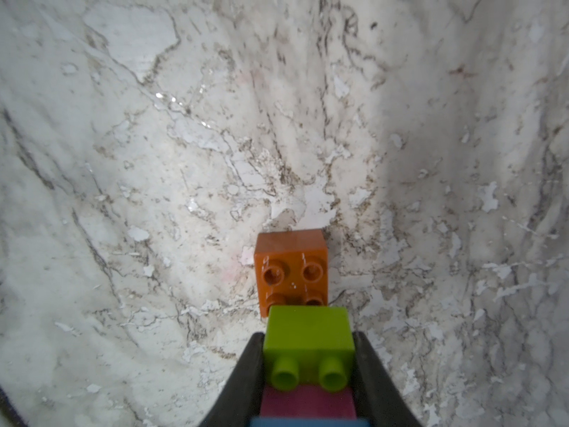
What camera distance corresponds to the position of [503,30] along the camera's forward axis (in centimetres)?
9.1

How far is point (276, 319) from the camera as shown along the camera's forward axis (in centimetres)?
9.1

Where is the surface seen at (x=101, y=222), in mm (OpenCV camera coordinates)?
(-83, 4, 116)

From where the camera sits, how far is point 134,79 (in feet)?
0.318

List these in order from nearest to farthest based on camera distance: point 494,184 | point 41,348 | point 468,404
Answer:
point 494,184 < point 41,348 < point 468,404

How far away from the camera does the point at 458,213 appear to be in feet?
0.383

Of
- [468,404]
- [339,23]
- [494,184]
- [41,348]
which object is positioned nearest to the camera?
[339,23]

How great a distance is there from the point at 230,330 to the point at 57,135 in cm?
11.5

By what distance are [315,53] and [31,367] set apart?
210 mm

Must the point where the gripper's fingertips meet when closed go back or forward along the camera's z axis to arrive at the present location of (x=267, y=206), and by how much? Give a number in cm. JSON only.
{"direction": "forward", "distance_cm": 1.9}

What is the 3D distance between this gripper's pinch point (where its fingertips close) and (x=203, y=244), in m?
0.064

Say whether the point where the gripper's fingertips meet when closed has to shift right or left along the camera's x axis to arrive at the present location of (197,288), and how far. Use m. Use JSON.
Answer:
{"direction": "left", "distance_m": 0.053}

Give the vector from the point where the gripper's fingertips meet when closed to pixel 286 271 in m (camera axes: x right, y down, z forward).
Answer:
(-0.007, -0.027, 0.009)

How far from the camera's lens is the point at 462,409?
16.8cm

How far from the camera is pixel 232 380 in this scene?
7.2 centimetres

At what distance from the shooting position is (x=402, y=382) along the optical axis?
6.16 inches

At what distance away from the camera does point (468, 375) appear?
6.17 inches

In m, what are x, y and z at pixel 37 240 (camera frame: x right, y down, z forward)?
(-0.112, 0.011, 0.118)

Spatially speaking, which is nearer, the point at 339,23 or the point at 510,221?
the point at 339,23

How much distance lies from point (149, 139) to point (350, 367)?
113 millimetres

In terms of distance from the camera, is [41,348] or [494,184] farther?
[41,348]

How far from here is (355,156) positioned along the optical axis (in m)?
0.107

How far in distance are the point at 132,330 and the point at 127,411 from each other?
61 millimetres

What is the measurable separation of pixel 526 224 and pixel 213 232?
165mm

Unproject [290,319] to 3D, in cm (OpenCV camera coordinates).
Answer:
(0.2, 3.7, 9.1)

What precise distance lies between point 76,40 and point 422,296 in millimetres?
191

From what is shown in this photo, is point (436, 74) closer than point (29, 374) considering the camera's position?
Yes
